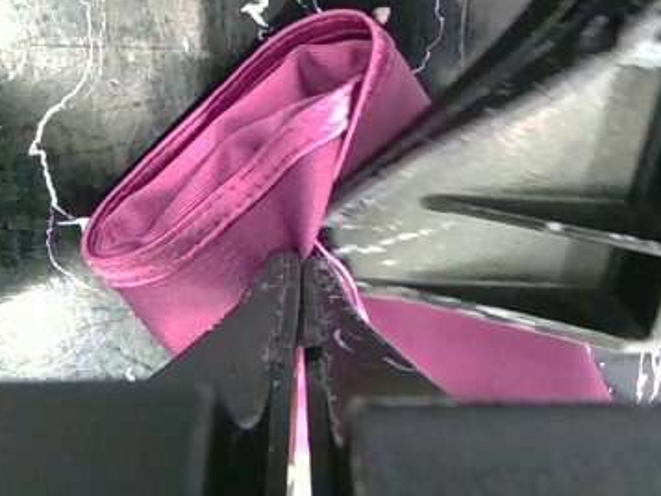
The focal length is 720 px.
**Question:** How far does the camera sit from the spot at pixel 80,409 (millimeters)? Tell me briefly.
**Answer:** From the lens, the spot at pixel 80,409 is about 34 mm away.

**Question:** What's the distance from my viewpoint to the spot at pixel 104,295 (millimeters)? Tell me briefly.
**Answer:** The spot at pixel 104,295 lies at roughly 158 mm from the camera.

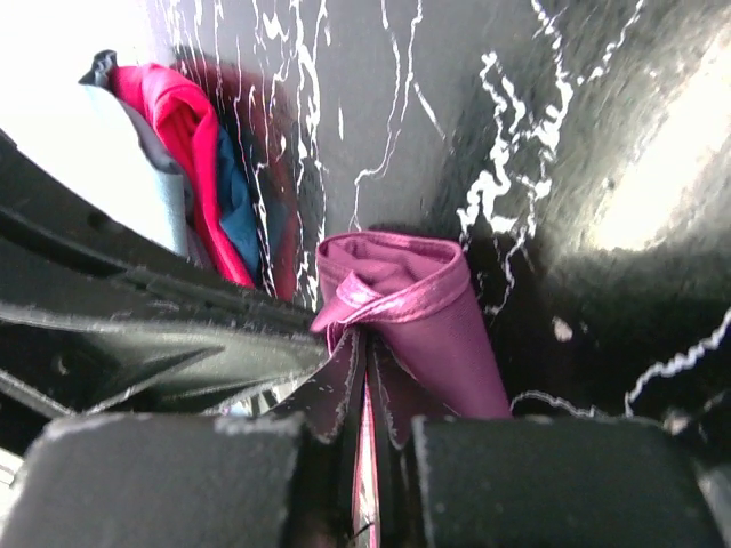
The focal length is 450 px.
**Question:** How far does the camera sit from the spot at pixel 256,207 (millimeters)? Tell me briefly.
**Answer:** From the lens, the spot at pixel 256,207 is about 276 mm away.

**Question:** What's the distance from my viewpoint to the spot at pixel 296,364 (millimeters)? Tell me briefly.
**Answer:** The spot at pixel 296,364 lies at roughly 141 mm from the camera.

